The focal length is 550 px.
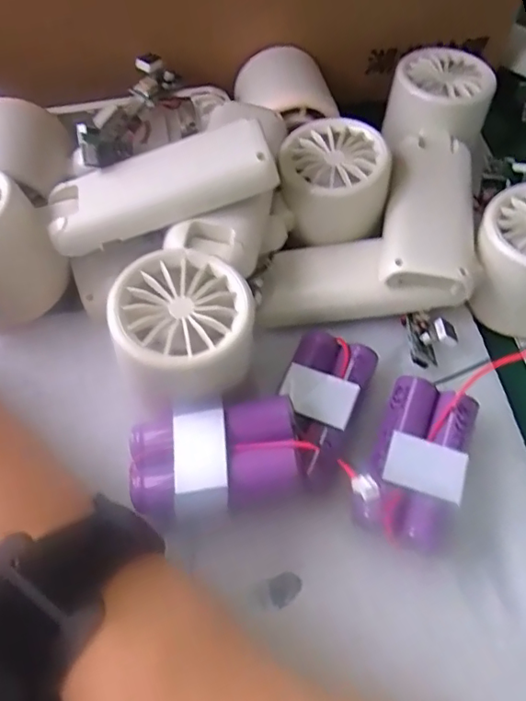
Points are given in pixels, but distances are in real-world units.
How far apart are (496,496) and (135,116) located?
0.240 m

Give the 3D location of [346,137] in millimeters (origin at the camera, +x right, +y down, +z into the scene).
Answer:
(42, -107, 275)

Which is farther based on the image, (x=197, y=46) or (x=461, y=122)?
(x=197, y=46)

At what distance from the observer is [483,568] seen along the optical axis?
21.1cm

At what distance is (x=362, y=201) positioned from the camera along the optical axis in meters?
0.267

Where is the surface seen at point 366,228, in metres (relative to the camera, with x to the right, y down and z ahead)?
(0.053, -0.063, 0.282)

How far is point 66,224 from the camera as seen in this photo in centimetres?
24.0

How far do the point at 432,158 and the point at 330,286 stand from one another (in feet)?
0.300

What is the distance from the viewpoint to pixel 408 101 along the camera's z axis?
0.306 meters

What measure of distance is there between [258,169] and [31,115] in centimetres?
14.9

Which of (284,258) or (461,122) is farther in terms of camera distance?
(461,122)

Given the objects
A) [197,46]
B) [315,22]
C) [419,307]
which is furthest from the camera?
[315,22]

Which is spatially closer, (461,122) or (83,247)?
(83,247)

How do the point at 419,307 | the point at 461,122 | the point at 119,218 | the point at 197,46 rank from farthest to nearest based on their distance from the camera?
the point at 197,46 > the point at 461,122 > the point at 419,307 > the point at 119,218

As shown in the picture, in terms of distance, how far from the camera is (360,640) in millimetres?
200

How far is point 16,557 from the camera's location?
0.480 feet

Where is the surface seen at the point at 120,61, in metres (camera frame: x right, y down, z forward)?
(-0.093, -0.190, 0.358)

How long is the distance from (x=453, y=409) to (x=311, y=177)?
12.8 cm

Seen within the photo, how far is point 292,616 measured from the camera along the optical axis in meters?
0.206

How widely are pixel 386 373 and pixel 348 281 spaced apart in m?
0.048

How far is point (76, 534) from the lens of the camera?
159 mm

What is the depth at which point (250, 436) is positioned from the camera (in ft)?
0.675

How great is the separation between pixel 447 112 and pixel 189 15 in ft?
0.595
